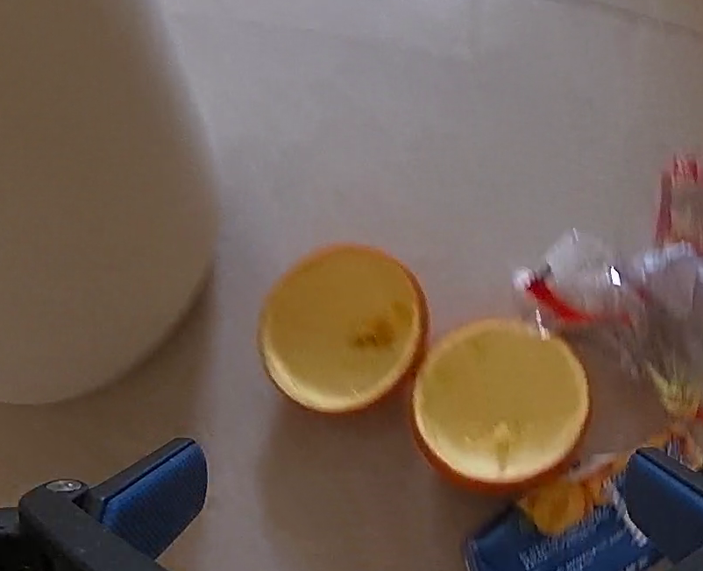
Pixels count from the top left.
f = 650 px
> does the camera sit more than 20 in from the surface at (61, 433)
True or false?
False.
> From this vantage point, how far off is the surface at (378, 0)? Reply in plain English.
About 16.9 in.
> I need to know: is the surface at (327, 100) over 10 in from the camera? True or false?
True.
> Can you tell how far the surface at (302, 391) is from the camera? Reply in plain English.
11.8 in or so.
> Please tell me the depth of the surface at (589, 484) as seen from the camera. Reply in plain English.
Close to 10.4 in.
